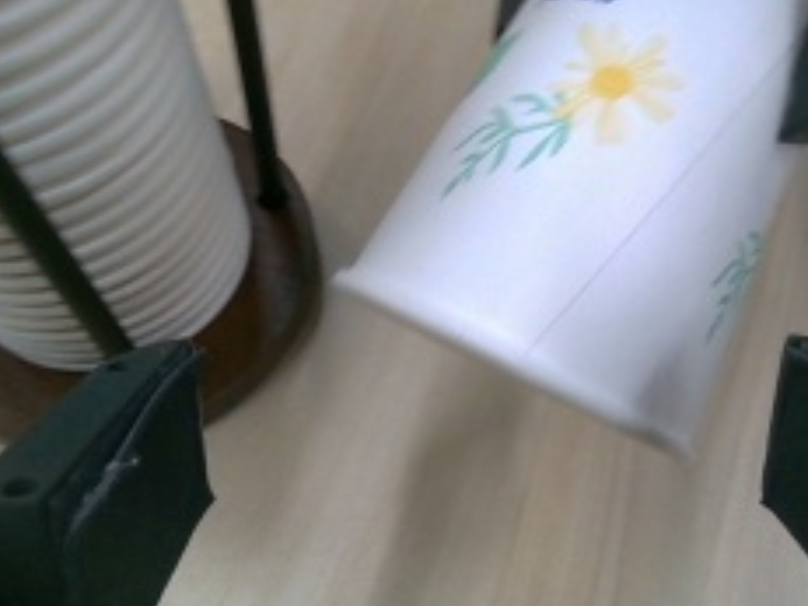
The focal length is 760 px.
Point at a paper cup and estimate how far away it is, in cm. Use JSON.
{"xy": [564, 250], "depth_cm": 10.7}
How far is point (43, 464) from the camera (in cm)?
6.9
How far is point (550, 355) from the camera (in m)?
0.104
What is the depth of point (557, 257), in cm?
10.7
